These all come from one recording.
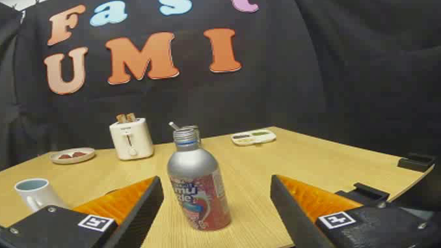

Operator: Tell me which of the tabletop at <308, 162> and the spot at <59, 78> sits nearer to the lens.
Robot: The tabletop at <308, 162> is nearer the lens.
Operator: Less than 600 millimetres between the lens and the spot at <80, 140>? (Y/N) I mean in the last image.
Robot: N
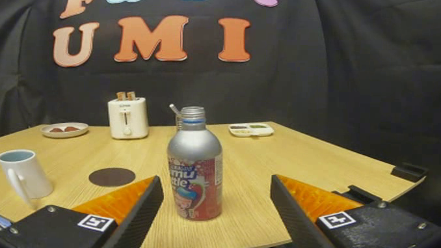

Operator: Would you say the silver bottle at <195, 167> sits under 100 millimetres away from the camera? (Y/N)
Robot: N
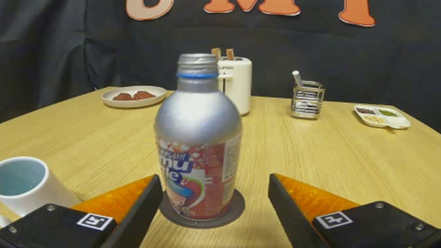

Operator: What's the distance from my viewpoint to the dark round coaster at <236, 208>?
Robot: Depth: 252 millimetres.
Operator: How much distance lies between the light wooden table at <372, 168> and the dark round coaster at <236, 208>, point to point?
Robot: They're about 263 millimetres apart.
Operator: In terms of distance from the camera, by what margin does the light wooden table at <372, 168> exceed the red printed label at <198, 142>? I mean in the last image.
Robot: It's 145 millimetres deeper.
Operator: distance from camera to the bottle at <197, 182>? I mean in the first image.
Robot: The bottle at <197, 182> sits about 245 millimetres away.
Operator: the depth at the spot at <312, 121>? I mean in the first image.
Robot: The spot at <312, 121> sits about 1052 millimetres away.
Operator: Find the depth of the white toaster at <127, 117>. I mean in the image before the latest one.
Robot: Its depth is about 679 millimetres.
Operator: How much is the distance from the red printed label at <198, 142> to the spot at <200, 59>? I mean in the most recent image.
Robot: I'd say 73 millimetres.
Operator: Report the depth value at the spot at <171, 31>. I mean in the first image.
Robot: I'd say 917 millimetres.
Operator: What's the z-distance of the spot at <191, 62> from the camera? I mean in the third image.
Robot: About 155 millimetres from the camera.
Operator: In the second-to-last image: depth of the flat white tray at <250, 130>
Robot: 802 millimetres from the camera.
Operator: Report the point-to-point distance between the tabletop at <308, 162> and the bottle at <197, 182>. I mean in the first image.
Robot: Roughly 344 millimetres in a straight line.
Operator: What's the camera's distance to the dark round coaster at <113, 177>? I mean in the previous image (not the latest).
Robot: The dark round coaster at <113, 177> sits about 399 millimetres away.
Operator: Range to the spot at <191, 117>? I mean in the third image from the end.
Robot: The spot at <191, 117> sits about 1009 millimetres away.
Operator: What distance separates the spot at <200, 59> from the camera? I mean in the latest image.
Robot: Looks like 155 millimetres.
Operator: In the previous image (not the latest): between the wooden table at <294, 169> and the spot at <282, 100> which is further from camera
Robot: Looks like the spot at <282, 100>.
